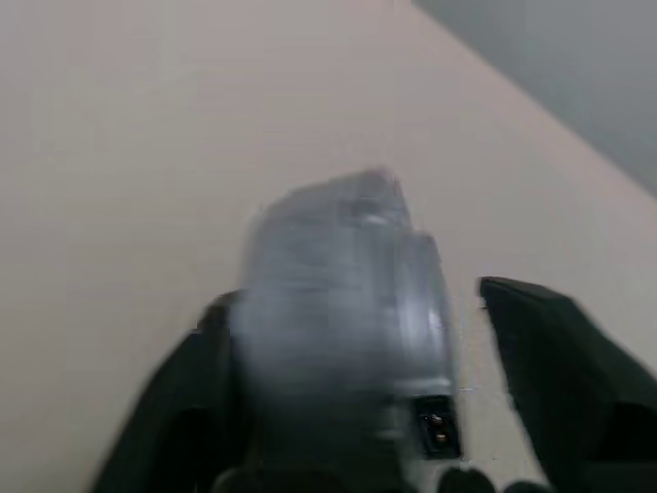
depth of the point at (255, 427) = 0.071 m
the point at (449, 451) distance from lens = 0.071 m
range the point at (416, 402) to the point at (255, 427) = 0.029 m
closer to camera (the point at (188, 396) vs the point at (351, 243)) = the point at (188, 396)
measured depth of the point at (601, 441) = 0.062 m
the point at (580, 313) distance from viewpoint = 0.077 m
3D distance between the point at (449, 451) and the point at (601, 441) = 0.024 m
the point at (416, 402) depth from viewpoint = 0.072 m
